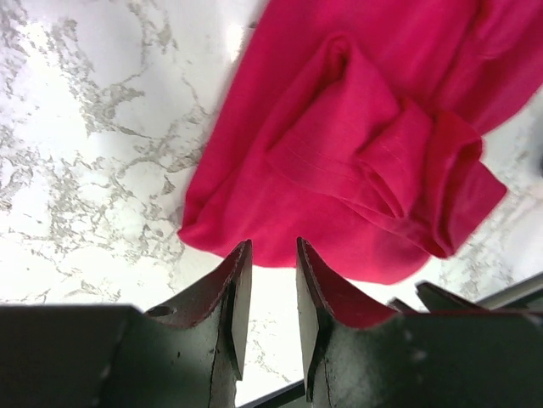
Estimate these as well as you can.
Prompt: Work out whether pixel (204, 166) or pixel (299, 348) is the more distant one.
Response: pixel (299, 348)

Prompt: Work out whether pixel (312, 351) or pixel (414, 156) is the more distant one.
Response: pixel (414, 156)

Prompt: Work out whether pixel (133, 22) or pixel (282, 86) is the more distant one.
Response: pixel (282, 86)

